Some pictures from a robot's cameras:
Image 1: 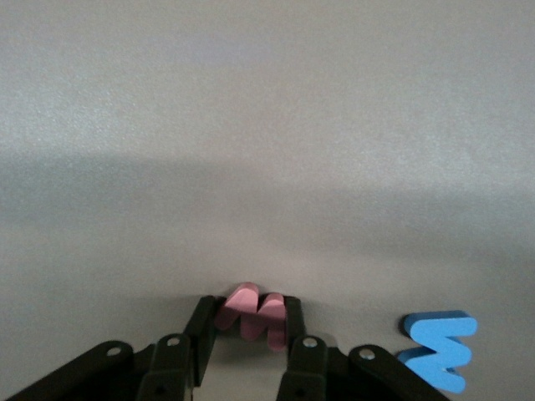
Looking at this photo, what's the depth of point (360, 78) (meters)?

0.146

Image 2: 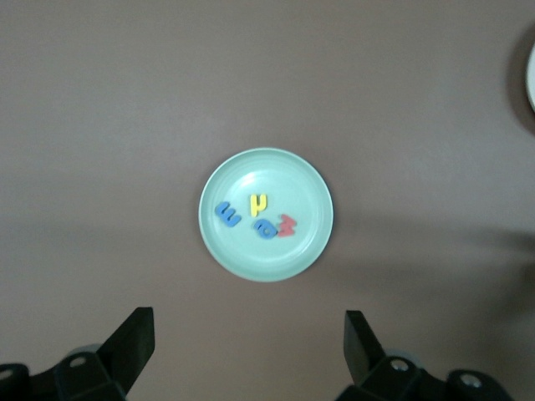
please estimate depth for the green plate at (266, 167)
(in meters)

0.497

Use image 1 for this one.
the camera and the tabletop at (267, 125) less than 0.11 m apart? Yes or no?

no

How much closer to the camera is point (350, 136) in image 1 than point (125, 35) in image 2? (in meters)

0.344

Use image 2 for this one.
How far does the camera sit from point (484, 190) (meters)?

0.494

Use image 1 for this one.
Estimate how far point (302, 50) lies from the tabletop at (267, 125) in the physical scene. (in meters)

0.037

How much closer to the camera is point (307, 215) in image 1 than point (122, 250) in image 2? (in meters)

0.372

